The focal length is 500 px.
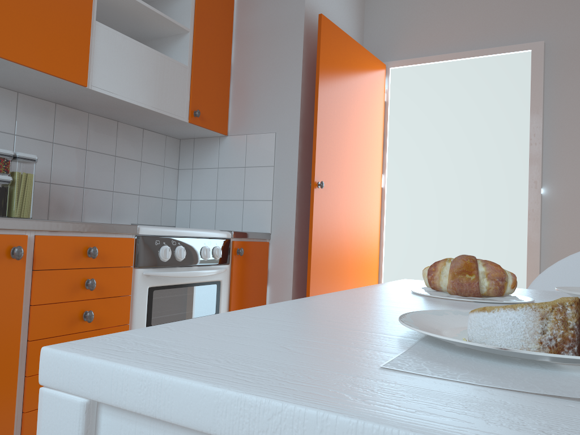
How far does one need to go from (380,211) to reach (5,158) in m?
2.22

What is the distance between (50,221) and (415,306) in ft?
4.19

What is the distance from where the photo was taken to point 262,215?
274 centimetres

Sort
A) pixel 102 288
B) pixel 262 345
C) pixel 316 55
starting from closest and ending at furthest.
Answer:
pixel 262 345 < pixel 102 288 < pixel 316 55

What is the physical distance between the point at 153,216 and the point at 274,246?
2.43ft

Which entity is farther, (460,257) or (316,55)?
(316,55)

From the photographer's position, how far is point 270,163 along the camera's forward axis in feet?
8.99

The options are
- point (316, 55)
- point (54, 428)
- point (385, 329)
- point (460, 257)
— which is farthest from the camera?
point (316, 55)

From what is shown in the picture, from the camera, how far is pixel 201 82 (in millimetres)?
2671

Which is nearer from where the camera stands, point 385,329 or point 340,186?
point 385,329

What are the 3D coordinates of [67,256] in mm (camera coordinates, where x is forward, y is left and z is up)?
(1592, 659, -143)

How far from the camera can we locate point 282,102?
2733 mm

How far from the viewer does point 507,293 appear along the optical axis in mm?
705

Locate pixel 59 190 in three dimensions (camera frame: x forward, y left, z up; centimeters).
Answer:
(234, 100, 10)

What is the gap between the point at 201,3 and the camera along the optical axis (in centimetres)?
266

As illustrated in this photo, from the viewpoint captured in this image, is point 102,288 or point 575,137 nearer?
point 102,288

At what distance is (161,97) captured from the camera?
7.95ft

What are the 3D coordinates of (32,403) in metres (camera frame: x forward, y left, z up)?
(1.49, 0.72, -0.57)

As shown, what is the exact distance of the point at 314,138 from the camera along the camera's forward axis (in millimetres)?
2607

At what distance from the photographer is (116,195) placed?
8.65 feet

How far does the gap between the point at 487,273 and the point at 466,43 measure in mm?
2874

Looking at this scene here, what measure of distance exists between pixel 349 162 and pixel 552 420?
9.01 ft

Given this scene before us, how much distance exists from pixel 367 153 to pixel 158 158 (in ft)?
4.15
